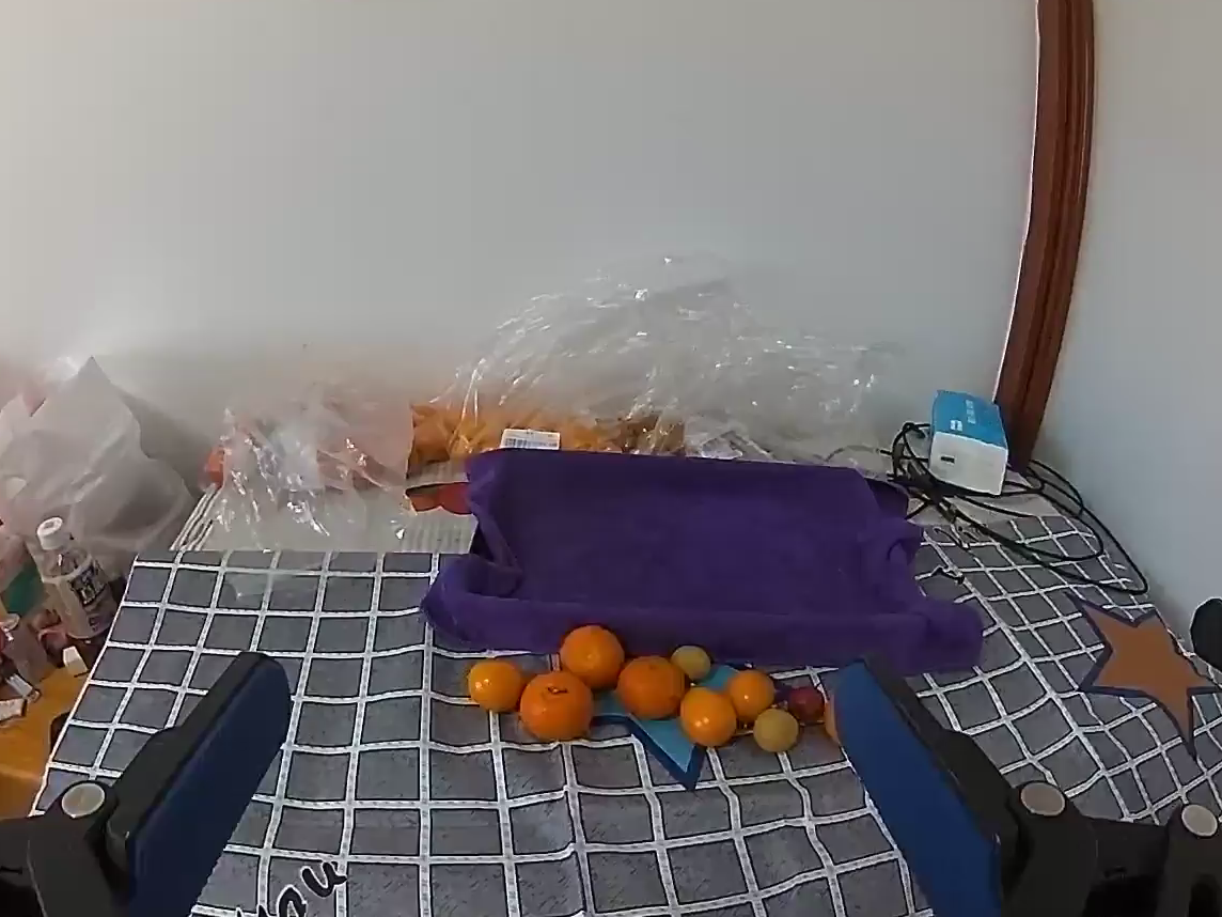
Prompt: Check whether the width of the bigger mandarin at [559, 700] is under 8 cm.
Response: yes

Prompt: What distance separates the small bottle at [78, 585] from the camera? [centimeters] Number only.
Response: 47.0

